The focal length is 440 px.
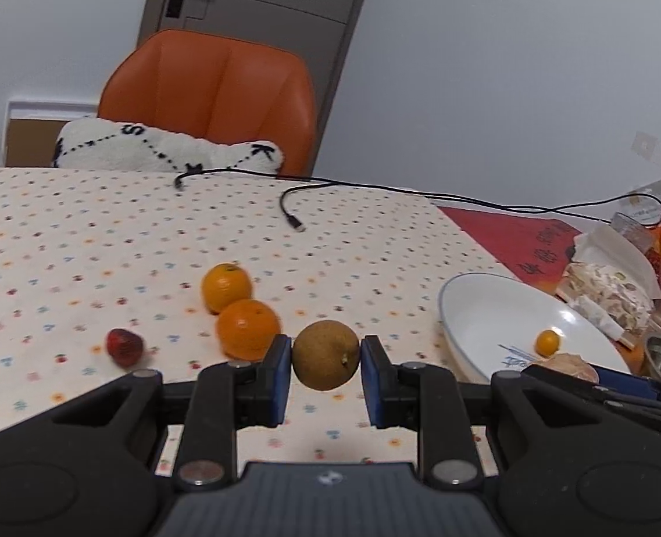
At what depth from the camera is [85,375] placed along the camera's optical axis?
0.757ft

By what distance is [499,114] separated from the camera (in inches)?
43.69

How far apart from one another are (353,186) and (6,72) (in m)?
1.470

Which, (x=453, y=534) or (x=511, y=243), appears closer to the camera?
(x=453, y=534)

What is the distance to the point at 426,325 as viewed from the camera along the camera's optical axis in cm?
38.9

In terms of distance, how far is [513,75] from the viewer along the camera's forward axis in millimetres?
1052

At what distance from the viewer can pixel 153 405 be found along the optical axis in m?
0.089

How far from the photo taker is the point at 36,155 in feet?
4.299

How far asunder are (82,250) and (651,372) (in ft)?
1.807

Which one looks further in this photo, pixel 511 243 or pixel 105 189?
pixel 511 243

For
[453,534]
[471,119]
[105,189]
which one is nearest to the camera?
[453,534]

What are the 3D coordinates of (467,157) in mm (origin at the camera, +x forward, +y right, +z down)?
(1226, 411, -331)

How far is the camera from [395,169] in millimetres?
1514

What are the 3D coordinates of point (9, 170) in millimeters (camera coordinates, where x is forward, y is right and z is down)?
(405, -386, -111)

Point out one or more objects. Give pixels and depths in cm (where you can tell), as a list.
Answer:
- dark red strawberry (125, 347): 23.9 cm
- black cable (295, 222)

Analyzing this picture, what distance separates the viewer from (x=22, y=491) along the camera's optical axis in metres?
0.047

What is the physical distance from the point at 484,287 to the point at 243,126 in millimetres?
688

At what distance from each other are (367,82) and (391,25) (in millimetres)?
261
